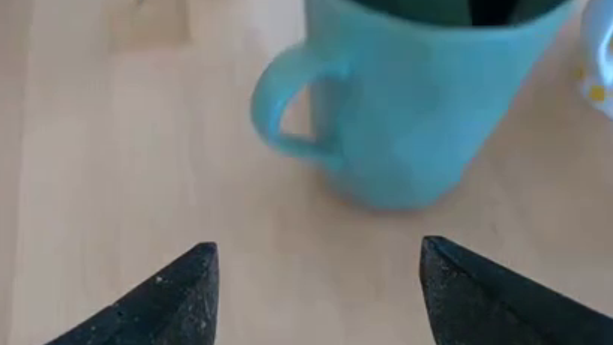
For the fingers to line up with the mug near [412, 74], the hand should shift 3.5cm to the right.
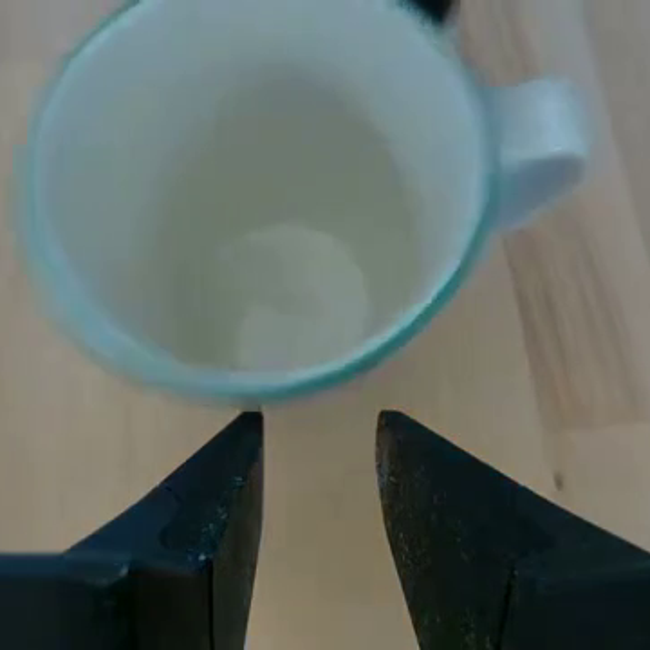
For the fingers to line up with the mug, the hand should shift 2.4cm to the left.
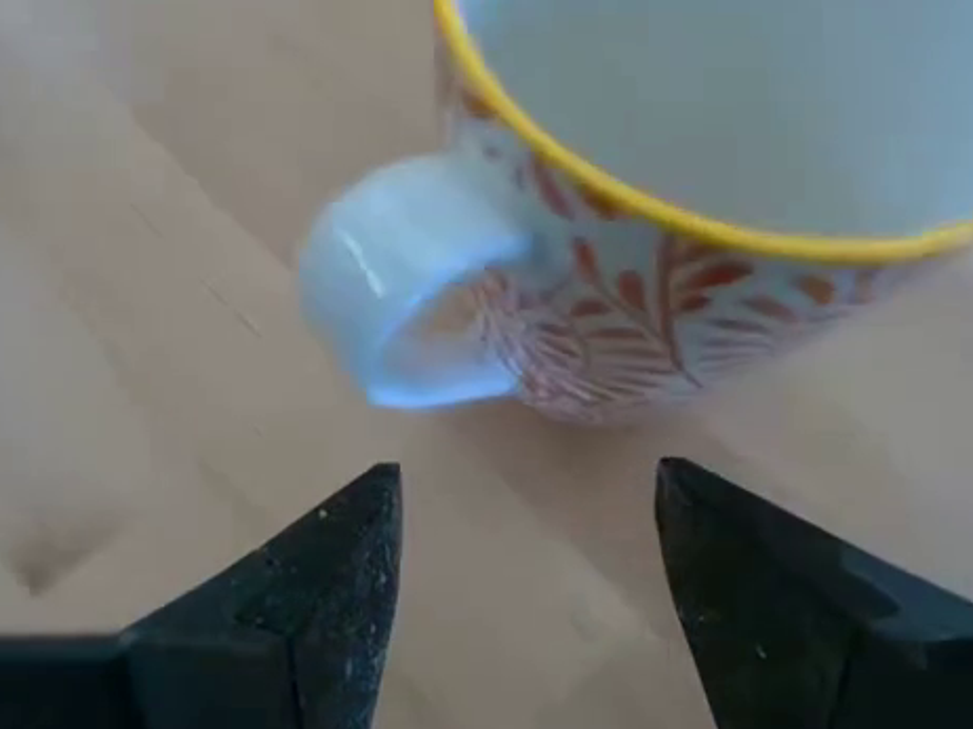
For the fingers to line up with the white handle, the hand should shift 1.7cm to the left.
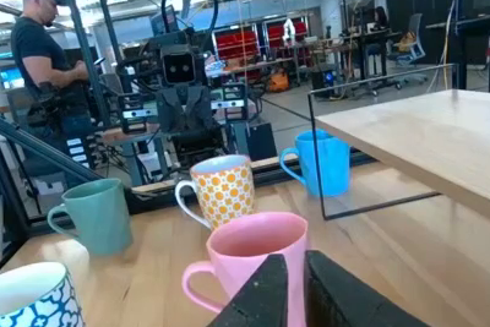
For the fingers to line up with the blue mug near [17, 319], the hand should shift 18.3cm to the left.
